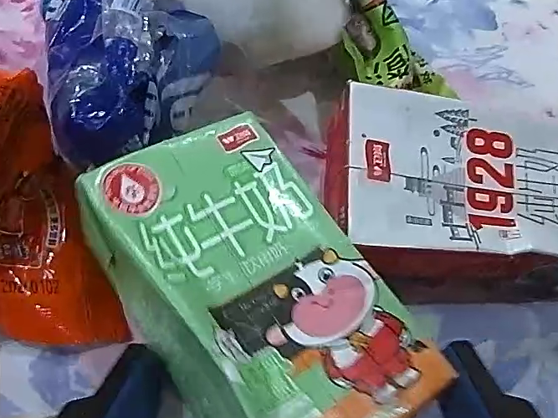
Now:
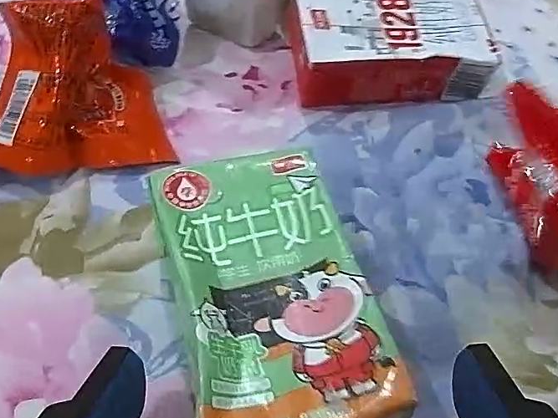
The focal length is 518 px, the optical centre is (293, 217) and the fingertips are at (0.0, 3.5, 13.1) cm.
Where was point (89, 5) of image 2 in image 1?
[15, 89]
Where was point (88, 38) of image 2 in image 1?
[15, 133]
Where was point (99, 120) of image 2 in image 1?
[19, 264]
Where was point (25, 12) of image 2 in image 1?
out of view
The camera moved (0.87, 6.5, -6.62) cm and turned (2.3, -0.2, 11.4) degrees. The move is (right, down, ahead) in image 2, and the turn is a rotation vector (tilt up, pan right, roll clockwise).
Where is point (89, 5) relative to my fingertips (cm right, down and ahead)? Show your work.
Same point in image 1: (15, 89)
Lens distortion: too large to triangulate
Depth by eye: about 16.5 cm
Right of the camera: about -7.4 cm
Down from the camera: about -7.7 cm
From the fingertips = (right, down, depth) - fingertips = (-7.4, -7.7, 16.5) - (0.0, 3.5, 13.1) = (-7.4, -11.2, 3.4) cm
Would closing now pinch that exact spot? no
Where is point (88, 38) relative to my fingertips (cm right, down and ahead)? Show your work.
Same point in image 1: (15, 133)
Lens distortion: too large to triangulate
Depth by eye: about 17.1 cm
Right of the camera: about -7.5 cm
Down from the camera: about -6.6 cm
From the fingertips = (right, down, depth) - fingertips = (-7.5, -6.6, 17.1) - (0.0, 3.5, 13.1) = (-7.5, -10.1, 4.0) cm
Would closing now pinch that exact spot? no
